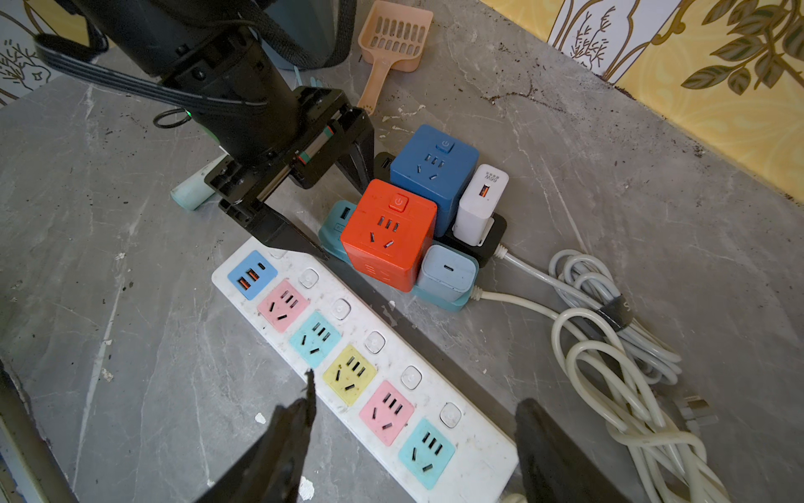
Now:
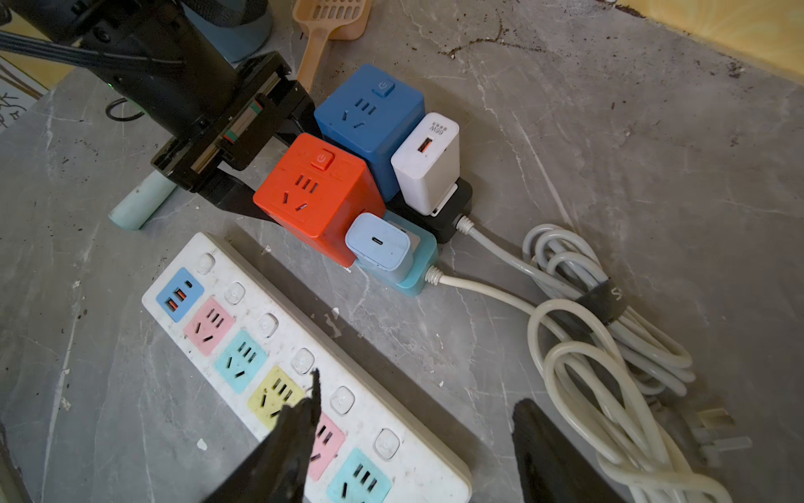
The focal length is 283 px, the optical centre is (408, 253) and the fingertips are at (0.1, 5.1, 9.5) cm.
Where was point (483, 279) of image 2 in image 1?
[516, 293]
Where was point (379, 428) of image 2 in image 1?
[444, 402]
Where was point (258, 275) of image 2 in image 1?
[325, 264]
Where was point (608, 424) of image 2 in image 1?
[615, 405]
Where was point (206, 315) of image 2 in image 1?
[280, 296]
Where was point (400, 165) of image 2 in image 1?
[468, 207]
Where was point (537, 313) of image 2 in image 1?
[560, 319]
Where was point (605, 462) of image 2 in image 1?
[614, 431]
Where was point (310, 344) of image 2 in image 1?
[381, 328]
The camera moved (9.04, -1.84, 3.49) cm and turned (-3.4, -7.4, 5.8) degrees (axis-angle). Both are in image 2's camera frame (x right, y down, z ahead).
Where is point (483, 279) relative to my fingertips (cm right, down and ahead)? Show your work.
Match in image 1: (516, 293)
Lens distortion: small
Without the rotation = (516, 293) rotated by (3.4, 7.4, -5.8) degrees = (562, 264)
Parallax in x = 562 − 483 = 79 px
Pixels from centre = 562 − 408 = 154 px
Depth = (focal length × move right − pixels from centre × move ahead) ÷ parallax = (283 × 9.04 − 154 × 3.49) ÷ 79 = (2558.32 − 537.46) ÷ 79 = 2020.86 ÷ 79 = 25.6 cm
Right of the camera ≈ 6.8 cm
Down from the camera ≈ 2.2 cm
Offset = (right, down, depth) − fingertips = (6.8, 2.2, 25.6) − (0.1, 5.1, 9.5) = (6.7, -2.9, 16.1) cm
Would the fingertips close on that exact spot? no
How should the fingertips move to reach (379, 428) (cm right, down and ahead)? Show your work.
Match in image 1: (444, 402)
Lens distortion: small
Without the rotation = (444, 402) rotated by (3.4, 7.4, -5.8) degrees = (495, 379)
Parallax in x = 495 − 379 = 116 px
Pixels from centre = 495 − 408 = 87 px
Depth = (focal length × move right − pixels from centre × move ahead) ÷ parallax = (283 × 9.04 − 87 × 3.49) ÷ 116 = (2558.32 − 303.63) ÷ 116 = 2254.69 ÷ 116 = 19.4 cm
Right of the camera ≈ -2.0 cm
Down from the camera ≈ 11.2 cm
Offset = (right, down, depth) − fingertips = (-2.0, 11.2, 19.4) − (0.1, 5.1, 9.5) = (-2.1, 6.1, 9.9) cm
Would the fingertips close on that exact spot? no
